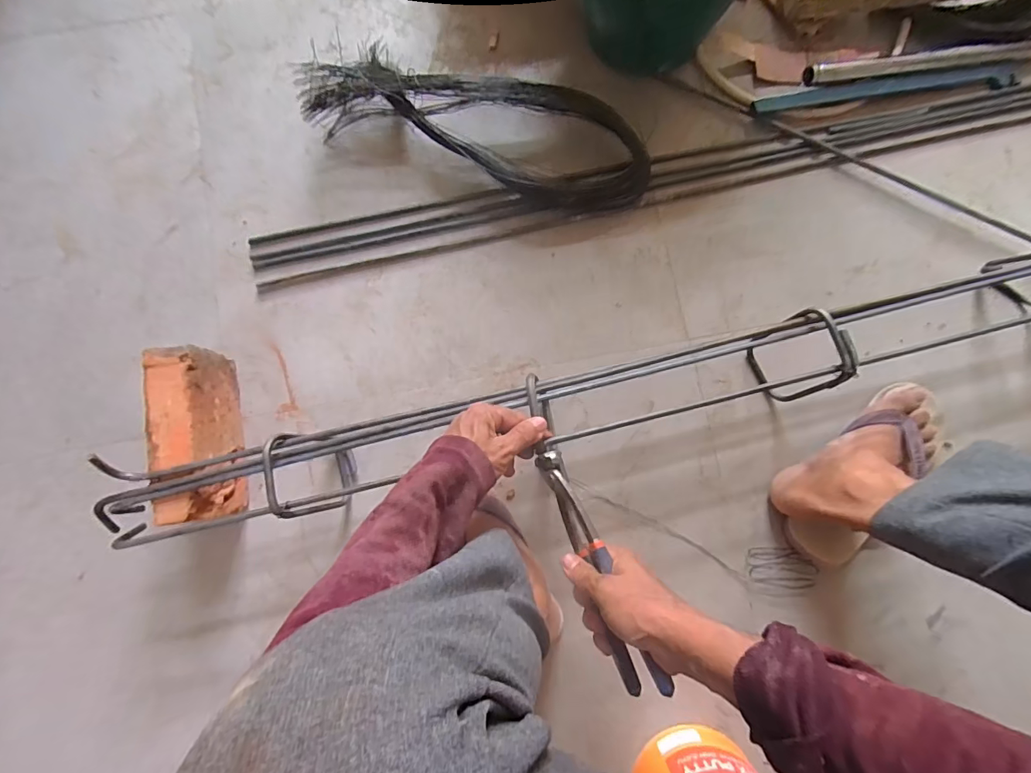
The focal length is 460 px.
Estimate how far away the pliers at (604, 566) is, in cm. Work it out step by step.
Opposite edges: (541, 450), (664, 696)
Actual size across the line of sight ≈ 25.2 cm
Apparent size = √((664 − 541)² + (696 − 450)²) = 275 px
Distance = focal length × actual size ÷ apparent size = 460 × 25.2 ÷ 275 = 42.2 cm
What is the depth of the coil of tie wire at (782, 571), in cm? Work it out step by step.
Opposite edges: (746, 571), (818, 572)
Actual size across the line of sight ≈ 8.8 cm
Apparent size = √((818 − 746)² + (572 − 571)²) = 72 px
Distance = focal length × actual size ÷ apparent size = 460 × 8.8 ÷ 72 = 56.2 cm
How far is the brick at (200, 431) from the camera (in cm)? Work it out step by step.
Opposite edges: (186, 345), (201, 521)
Actual size across the line of sight ≈ 20.7 cm
Apparent size = √((201 − 186)² + (521 − 345)²) = 177 px
Distance = focal length × actual size ÷ apparent size = 460 × 20.7 ÷ 177 = 53.8 cm
